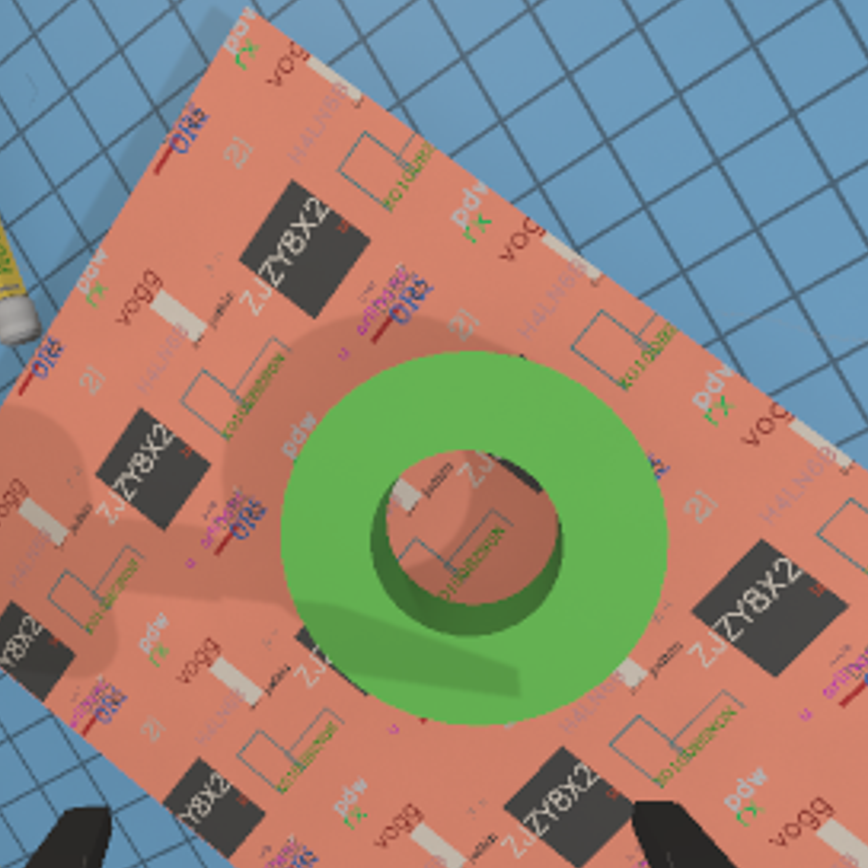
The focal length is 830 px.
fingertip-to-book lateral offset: Right by 29 millimeters.
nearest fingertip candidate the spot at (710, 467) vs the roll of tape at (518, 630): The roll of tape.
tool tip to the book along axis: 38 millimeters.
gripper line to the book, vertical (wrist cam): Down by 44 millimeters.
